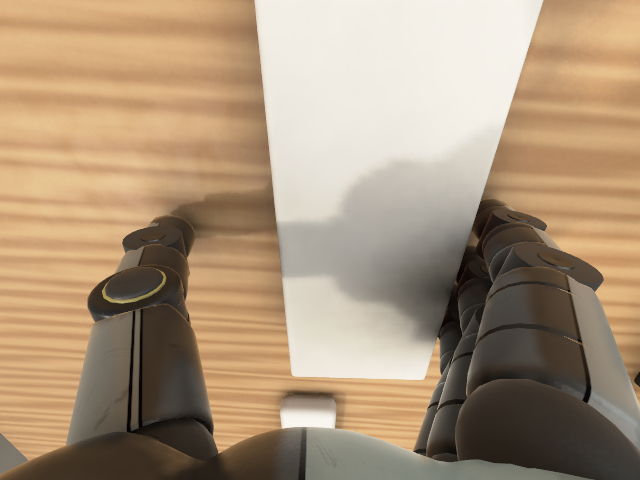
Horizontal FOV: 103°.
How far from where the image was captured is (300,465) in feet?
0.091

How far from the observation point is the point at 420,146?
0.321 ft

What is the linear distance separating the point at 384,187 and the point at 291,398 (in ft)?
0.770

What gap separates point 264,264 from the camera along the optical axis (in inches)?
7.16

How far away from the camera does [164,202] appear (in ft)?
0.529

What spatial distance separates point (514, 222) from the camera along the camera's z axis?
0.358 ft

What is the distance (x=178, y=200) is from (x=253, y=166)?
0.180ft

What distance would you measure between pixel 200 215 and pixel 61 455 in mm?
144

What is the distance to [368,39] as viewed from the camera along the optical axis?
0.271ft

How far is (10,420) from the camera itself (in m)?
0.304

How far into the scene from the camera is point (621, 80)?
123mm

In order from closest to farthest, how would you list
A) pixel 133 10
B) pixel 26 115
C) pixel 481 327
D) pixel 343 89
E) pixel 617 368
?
pixel 617 368 < pixel 481 327 < pixel 343 89 < pixel 133 10 < pixel 26 115

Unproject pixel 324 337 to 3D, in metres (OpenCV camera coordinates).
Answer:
(0.003, 0.058, 0.151)

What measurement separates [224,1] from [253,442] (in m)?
0.159

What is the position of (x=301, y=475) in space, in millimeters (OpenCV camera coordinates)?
(-2, 24, 26)

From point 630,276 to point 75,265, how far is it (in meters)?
0.397

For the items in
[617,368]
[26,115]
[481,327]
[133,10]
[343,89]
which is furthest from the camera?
[26,115]

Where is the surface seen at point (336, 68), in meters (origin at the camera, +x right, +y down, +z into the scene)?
(0.006, -0.059, 0.087)

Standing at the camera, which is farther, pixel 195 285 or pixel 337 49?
pixel 195 285

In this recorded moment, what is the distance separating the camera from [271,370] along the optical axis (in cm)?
24.1

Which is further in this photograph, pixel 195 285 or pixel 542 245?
pixel 195 285

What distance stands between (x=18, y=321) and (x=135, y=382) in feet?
0.880

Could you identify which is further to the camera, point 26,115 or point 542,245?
point 26,115
